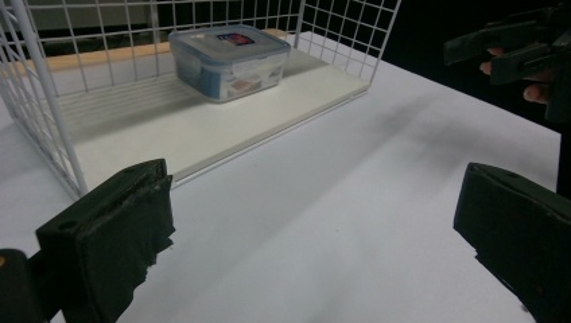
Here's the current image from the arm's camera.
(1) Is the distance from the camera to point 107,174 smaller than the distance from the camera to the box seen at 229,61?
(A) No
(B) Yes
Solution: B
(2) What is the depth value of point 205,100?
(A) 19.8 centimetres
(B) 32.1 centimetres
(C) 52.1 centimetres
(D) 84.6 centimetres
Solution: B
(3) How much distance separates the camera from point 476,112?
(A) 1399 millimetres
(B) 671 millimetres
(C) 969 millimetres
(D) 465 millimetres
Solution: D
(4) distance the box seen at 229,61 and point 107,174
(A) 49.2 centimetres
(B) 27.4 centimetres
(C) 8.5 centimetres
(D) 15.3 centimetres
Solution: D
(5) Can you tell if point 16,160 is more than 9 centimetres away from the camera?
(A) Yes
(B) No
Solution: A
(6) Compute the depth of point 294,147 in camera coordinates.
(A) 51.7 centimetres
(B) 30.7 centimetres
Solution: B
